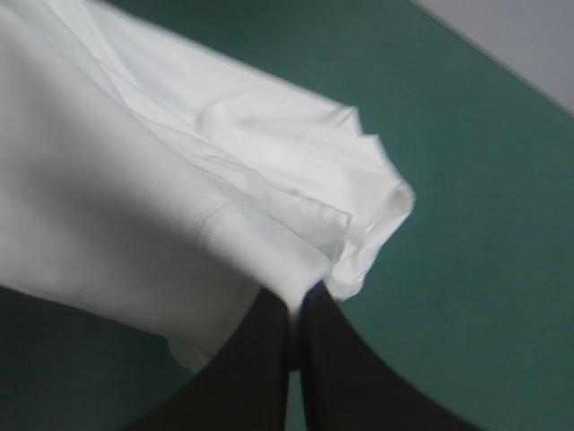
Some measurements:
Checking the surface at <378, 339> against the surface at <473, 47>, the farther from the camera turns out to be the surface at <473, 47>.
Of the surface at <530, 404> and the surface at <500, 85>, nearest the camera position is the surface at <530, 404>.
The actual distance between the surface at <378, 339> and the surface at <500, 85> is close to 337 mm.
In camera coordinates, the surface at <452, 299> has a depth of 423 mm.
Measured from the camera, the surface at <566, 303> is 457 mm away.
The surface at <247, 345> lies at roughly 85 mm from the camera.
